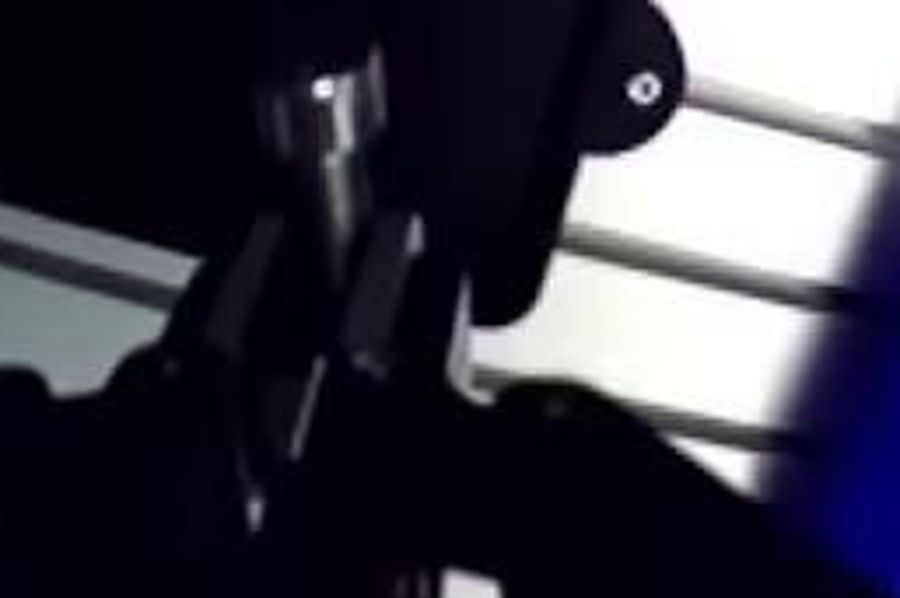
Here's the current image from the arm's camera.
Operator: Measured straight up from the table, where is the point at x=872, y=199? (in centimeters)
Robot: Its height is 0.0 cm.
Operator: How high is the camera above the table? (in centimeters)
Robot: The camera is at 35.0 cm.
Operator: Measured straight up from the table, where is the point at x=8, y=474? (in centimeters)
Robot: It's 25.2 cm up.
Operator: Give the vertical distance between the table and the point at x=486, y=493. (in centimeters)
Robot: Its height is 23.8 cm.
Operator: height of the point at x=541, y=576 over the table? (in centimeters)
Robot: Its height is 24.3 cm.
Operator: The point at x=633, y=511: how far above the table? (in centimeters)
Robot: Its height is 25.2 cm.
